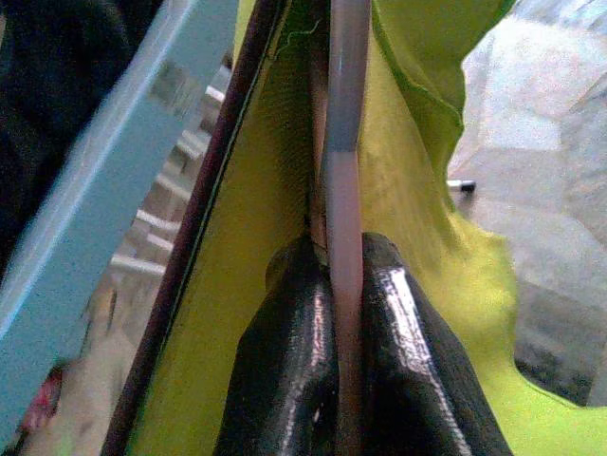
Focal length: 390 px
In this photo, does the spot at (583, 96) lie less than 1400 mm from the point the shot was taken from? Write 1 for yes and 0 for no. 1
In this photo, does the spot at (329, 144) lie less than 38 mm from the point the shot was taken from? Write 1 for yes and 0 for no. 0
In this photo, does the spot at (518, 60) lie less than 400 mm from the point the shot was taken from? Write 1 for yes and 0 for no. 0
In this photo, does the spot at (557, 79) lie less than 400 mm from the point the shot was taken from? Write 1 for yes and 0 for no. 0
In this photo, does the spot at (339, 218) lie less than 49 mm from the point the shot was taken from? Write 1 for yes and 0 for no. 0
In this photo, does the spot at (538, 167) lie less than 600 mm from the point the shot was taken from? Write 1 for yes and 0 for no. 0
